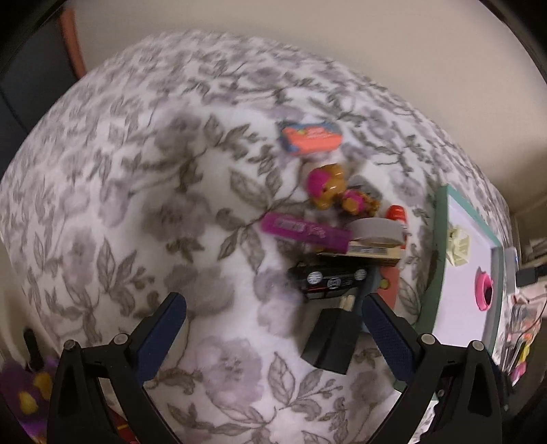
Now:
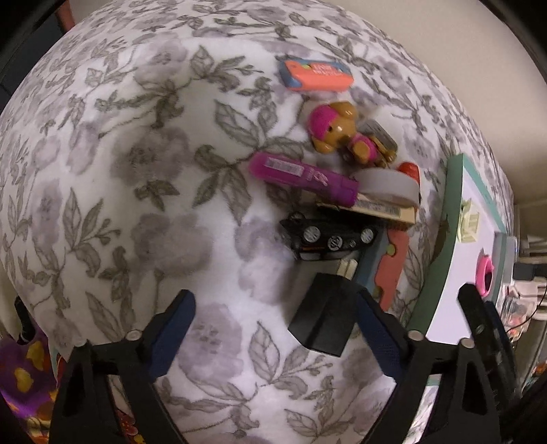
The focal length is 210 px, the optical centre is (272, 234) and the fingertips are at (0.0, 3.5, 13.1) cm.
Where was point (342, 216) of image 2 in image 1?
[339, 261]
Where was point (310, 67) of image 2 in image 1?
[305, 133]
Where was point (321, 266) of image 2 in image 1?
[325, 303]
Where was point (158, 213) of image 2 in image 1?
[187, 265]
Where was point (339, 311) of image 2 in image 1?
[342, 336]
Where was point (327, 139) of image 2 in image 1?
[323, 198]
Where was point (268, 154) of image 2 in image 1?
[276, 214]
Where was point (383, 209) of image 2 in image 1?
[372, 251]
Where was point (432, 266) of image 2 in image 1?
[427, 293]
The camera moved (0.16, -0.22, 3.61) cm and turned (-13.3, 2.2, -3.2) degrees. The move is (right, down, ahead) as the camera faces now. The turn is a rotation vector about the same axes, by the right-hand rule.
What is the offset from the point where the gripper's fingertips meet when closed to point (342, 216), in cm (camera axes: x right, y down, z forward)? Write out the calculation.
Match in image 1: (339, 261)
Lens distortion: small
With the camera's turn undone = (339, 261) rotated by (13.3, -2.2, 3.2) degrees = (330, 215)
Shift in x = 330 − 342 = -12 px
Pixels from centre = 330 − 272 = 58 px
Depth = (focal length × move right − pixels from centre × move ahead) / shift = (210 × 0.16 − 58 × 3.61) / (-12) = (33.6 − 209.38) / (-12) = -175.78 / (-12) = 14.6 cm
Right of the camera = (x − centre x) × depth / focal length = (342 − 272) × 14.6 / 210 = 4.9 cm
Down from the camera = (y − centre y) × depth / focal length = (216 − 234) × 14.6 / 210 = -1.3 cm
From the fingertips = (right, down, depth) − fingertips = (4.9, -1.3, 14.6) − (0.0, 3.5, 13.1) = (4.9, -4.8, 1.5) cm
Between the fingers? no
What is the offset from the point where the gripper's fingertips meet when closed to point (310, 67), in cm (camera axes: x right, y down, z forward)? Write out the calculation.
Match in image 1: (305, 133)
Lens distortion: too large to triangulate
Depth ≈ 15.3 cm
Right of the camera ≈ 3.7 cm
Down from the camera ≈ -16.1 cm
From the fingertips = (right, down, depth) − fingertips = (3.7, -16.1, 15.3) − (0.0, 3.5, 13.1) = (3.7, -19.6, 2.2) cm
Between the fingers? no
